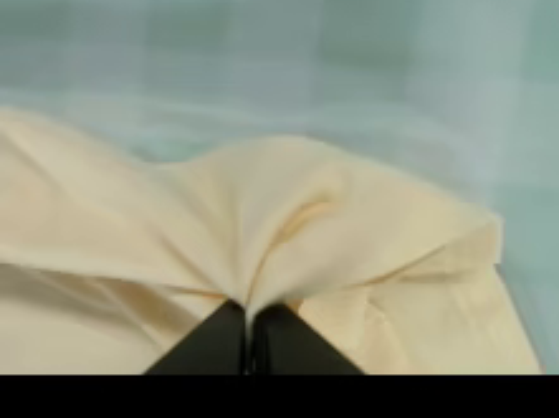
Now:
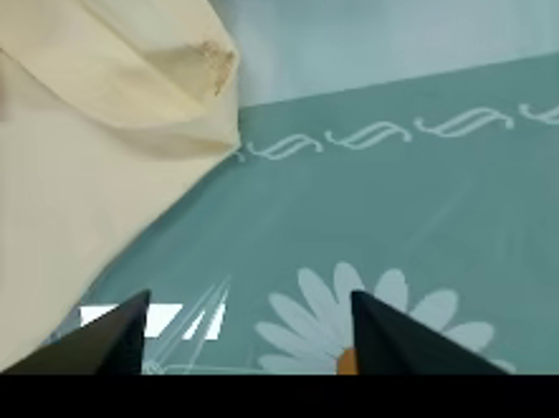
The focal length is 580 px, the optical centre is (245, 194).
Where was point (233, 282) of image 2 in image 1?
out of view
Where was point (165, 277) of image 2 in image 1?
out of view
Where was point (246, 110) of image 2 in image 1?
out of view
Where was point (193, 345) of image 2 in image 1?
out of view
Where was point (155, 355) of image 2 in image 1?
out of view
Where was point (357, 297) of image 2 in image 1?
on the gripper
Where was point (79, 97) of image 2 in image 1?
out of view
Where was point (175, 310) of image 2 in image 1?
out of view
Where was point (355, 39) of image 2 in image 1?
out of view
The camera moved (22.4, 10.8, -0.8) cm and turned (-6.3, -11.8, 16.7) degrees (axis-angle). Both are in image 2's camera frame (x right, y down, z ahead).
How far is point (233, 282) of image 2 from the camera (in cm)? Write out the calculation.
In image 1: out of view, so can't triangulate
Depth by eye ≈ 27.9 cm
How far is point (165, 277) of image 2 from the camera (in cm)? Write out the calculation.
In image 1: out of view, so can't triangulate
Depth by eye ≈ 29.7 cm
